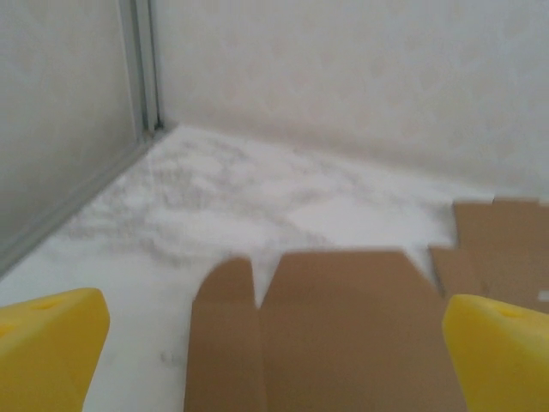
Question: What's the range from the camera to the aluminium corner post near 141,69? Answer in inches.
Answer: 18.4 inches

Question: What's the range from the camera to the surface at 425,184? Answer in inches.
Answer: 17.4 inches

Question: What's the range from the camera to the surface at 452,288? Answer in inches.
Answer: 11.8 inches

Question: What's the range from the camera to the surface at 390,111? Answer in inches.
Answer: 17.6 inches

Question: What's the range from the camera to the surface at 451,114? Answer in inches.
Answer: 16.9 inches

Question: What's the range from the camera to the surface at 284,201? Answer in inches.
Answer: 14.9 inches

